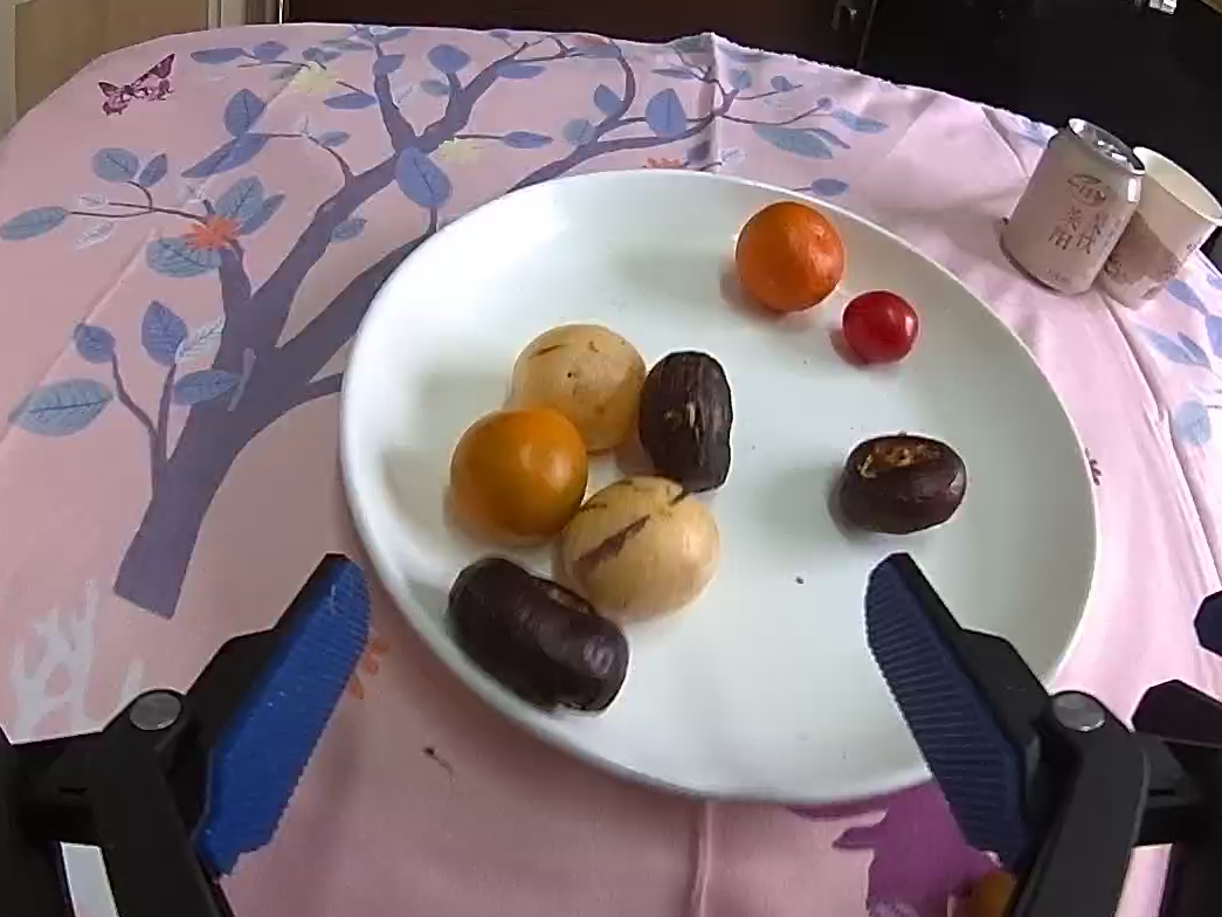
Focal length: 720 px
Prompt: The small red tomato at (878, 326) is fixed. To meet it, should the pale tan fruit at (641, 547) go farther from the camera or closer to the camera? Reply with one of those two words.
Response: Farther

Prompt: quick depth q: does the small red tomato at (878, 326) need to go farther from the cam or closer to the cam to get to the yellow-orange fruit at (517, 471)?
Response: Closer

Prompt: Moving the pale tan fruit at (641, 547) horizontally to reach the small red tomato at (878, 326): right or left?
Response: Right

